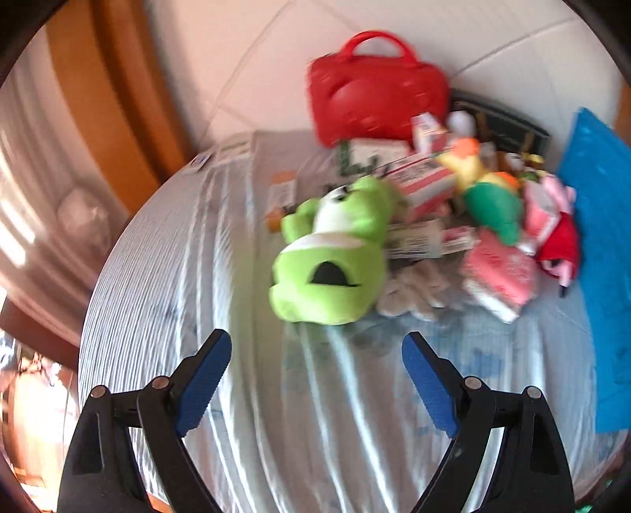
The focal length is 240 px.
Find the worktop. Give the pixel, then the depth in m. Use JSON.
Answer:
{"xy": [189, 276], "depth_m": 0.362}

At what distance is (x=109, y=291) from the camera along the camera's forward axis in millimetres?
369

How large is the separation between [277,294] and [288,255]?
0.044 m

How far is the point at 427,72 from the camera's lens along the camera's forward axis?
29.8 cm

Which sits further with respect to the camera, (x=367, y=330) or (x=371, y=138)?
(x=371, y=138)

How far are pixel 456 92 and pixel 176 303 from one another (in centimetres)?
70.7

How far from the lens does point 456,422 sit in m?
0.054

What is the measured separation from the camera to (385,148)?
0.402 m

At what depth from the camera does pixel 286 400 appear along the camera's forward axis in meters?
0.249

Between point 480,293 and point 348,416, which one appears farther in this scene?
point 480,293

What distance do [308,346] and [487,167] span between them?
0.427 metres

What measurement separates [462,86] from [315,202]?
537mm

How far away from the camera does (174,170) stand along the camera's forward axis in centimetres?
64.8

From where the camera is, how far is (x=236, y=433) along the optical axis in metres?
0.226

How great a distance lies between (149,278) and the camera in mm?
374

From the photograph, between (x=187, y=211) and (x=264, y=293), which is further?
(x=187, y=211)

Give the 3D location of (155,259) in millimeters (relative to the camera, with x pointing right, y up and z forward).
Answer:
(-309, 14, 399)

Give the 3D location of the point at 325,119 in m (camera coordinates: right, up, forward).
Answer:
(0.024, 0.306, 0.439)
